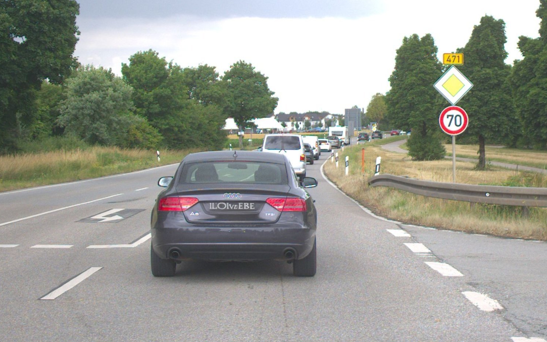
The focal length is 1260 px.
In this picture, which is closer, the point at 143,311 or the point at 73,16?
the point at 143,311

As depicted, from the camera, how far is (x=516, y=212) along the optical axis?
69.7ft

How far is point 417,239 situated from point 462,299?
24.3 ft

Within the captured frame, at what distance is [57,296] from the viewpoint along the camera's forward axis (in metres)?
12.2

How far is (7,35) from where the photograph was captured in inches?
1944

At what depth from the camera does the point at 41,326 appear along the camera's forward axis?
10436 mm

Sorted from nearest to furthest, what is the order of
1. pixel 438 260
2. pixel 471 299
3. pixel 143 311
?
pixel 143 311, pixel 471 299, pixel 438 260

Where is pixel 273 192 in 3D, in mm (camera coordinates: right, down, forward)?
(3, 216, 12844)

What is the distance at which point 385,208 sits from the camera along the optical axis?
91.8 feet

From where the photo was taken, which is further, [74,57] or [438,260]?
[74,57]

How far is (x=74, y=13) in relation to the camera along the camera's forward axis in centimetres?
5199

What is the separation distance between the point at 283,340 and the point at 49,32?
42981 mm

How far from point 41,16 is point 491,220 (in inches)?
1288

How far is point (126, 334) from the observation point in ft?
33.0

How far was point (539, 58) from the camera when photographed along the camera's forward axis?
209 ft

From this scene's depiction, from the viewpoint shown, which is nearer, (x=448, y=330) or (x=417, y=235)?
(x=448, y=330)

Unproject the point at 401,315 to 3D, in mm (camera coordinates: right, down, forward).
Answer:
(1116, 1251, 11028)

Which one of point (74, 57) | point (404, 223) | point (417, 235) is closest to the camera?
point (417, 235)

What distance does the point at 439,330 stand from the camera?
1019cm

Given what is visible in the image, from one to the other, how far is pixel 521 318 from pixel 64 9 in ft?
139

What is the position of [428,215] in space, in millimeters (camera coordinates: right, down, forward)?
(2884, 818, 23398)

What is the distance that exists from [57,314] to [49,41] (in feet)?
136

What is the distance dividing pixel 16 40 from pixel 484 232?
109ft
